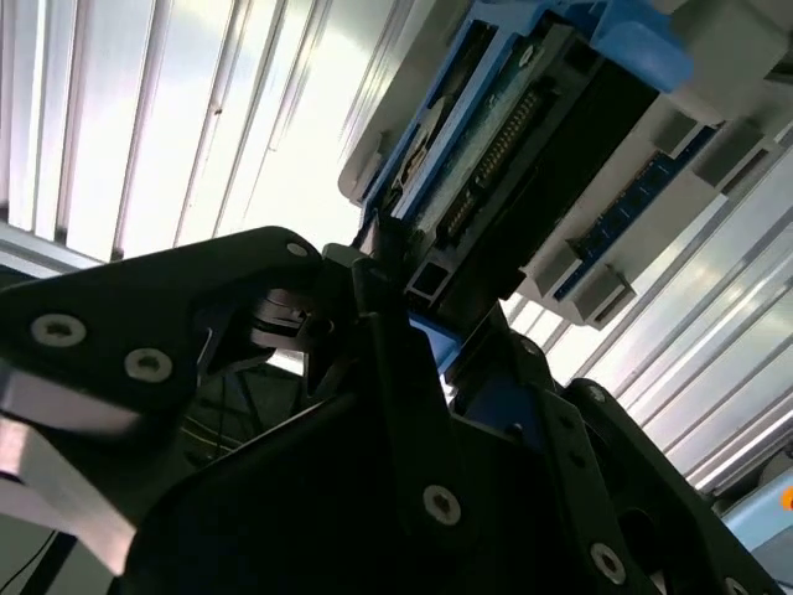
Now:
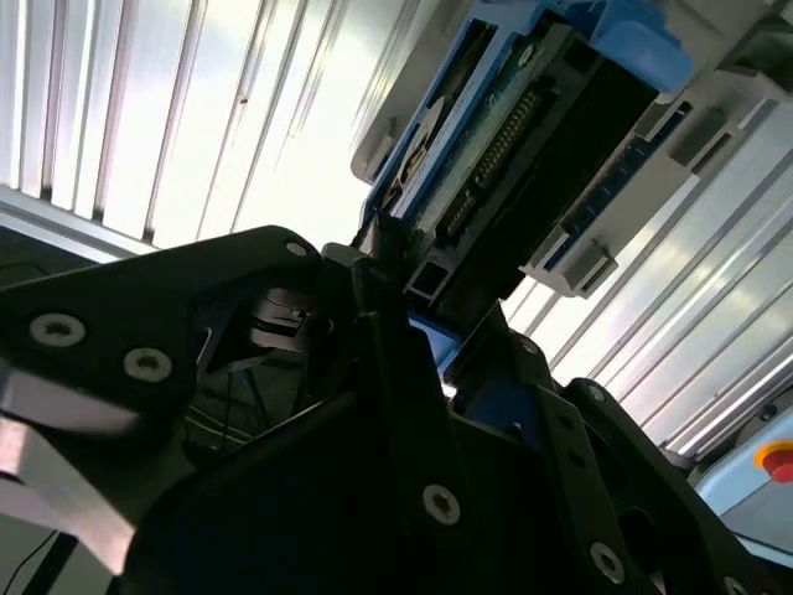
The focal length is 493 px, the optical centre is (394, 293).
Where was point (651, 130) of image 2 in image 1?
[676, 146]
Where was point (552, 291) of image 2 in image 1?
[561, 319]
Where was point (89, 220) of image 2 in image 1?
[52, 241]
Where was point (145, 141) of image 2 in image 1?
[110, 156]
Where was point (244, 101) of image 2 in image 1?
[218, 111]
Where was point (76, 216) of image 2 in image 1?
[36, 237]
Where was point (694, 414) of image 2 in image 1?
[713, 447]
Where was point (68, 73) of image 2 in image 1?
[20, 80]
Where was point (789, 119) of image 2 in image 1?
out of view
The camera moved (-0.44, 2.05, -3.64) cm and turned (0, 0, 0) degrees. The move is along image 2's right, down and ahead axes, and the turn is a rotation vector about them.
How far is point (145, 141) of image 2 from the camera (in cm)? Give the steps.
Match in image 1: (110, 156)
Lens distortion: small
With the camera's turn undone = (110, 156) rotated by (0, 0, 0) degrees = (110, 156)
Disparity in x = 110 - 145 = -35 px
Pixels from centre = 110 - 394 = -284 px
Depth = (focal length · move right - pixels from centre · move ahead) / disparity = (493 · (-0.44) - (-284) · (-3.64)) / (-35) = (-216.92 - 1033.76) / (-35) = -1250.68 / (-35) = 35.7 cm
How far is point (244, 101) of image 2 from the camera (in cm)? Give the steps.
Match in image 1: (218, 111)
Lens distortion: small
With the camera's turn undone = (218, 111) rotated by (0, 0, 0) degrees = (218, 111)
Disparity in x = 218 - 244 = -26 px
Pixels from centre = 218 - 394 = -176 px
Depth = (focal length · move right - pixels from centre · move ahead) / disparity = (493 · (-0.44) - (-176) · (-3.64)) / (-26) = (-216.92 - 640.64) / (-26) = -857.56 / (-26) = 33.0 cm
